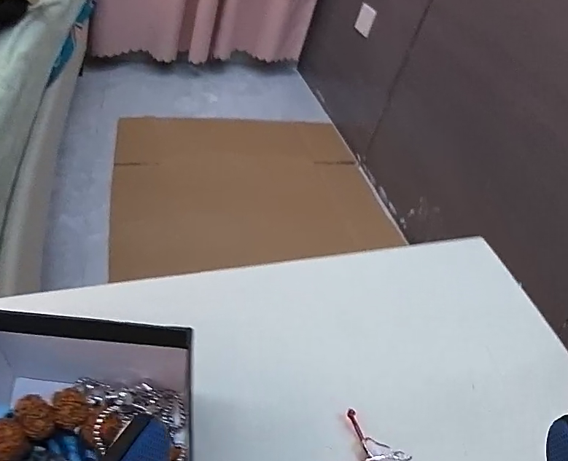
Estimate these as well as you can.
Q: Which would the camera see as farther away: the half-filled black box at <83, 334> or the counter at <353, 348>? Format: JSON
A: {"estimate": "counter"}
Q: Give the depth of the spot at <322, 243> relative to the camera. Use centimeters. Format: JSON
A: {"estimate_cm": 98.0}
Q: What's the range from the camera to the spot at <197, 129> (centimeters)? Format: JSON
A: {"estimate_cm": 123.2}
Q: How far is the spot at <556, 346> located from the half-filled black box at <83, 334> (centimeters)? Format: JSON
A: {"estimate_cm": 31.7}
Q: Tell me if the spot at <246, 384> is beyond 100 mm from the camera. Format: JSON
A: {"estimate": true}
